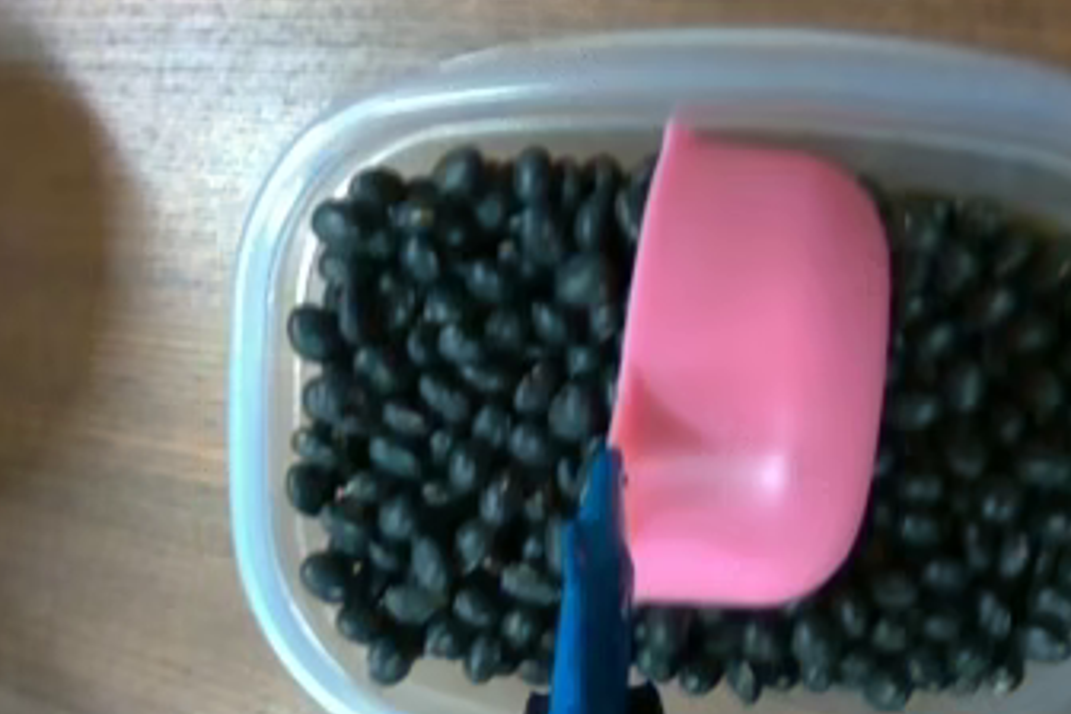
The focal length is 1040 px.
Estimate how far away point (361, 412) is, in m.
0.182
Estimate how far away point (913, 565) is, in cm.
18.3
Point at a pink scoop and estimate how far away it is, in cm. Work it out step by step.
Position in the image: (760, 298)
Endpoints: (721, 605), (782, 150)
Size in the image = √((782 - 721)² + (605 - 150)²) = 459 px
True size ≈ 6.7 cm
Distance from the camera = focal length · true size / size in the image = 1040 · 6.7 / 459 = 15.2 cm
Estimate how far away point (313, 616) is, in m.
0.188
